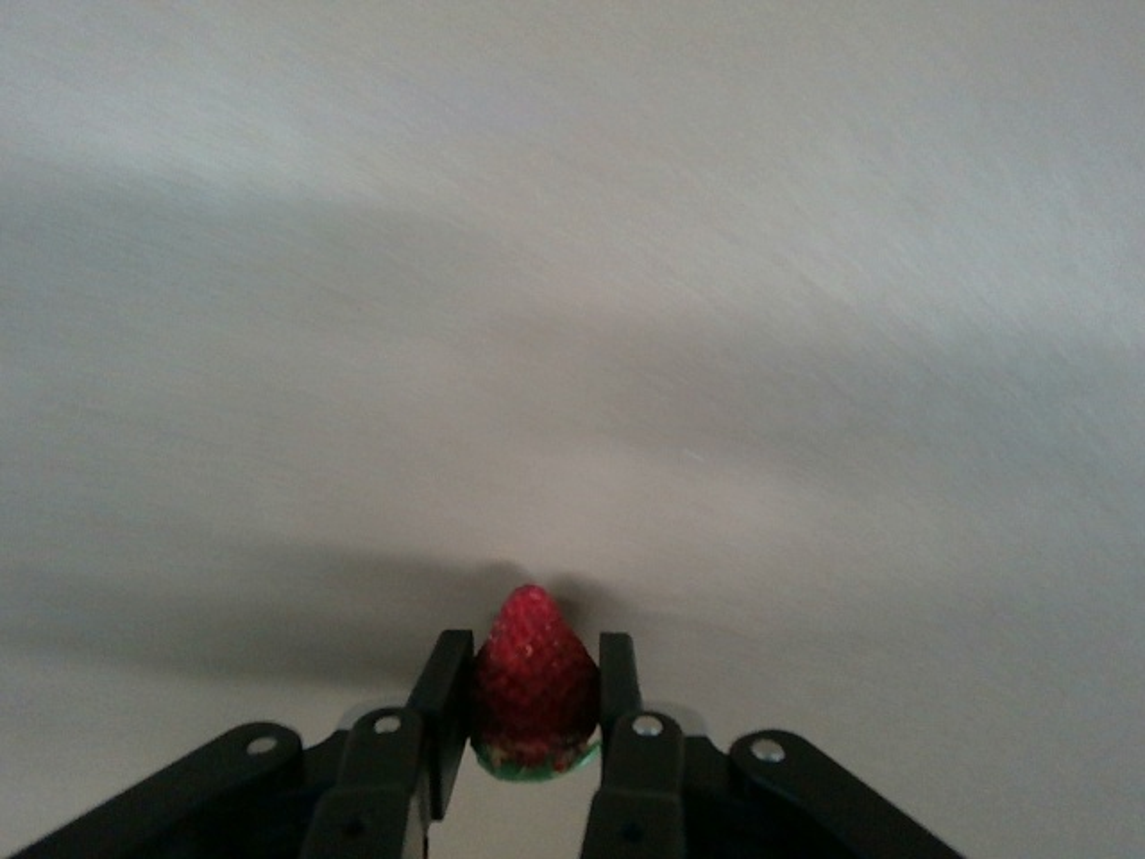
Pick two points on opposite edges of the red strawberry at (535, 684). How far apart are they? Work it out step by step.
True size ≈ 4.0 cm
Endpoints: (535, 586), (535, 779)
Apparent size = 779 - 586 = 193 px
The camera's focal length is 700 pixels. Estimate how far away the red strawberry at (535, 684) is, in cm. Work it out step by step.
Distance = focal length * true size / apparent size = 700 * 4.0 / 193 = 14.5 cm
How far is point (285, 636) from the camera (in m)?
0.17
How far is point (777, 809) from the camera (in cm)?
10.0
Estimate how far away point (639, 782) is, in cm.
9.8
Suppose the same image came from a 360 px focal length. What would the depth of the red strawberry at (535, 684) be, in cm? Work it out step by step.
Distance = focal length * true size / apparent size = 360 * 4.0 / 193 = 7.5 cm
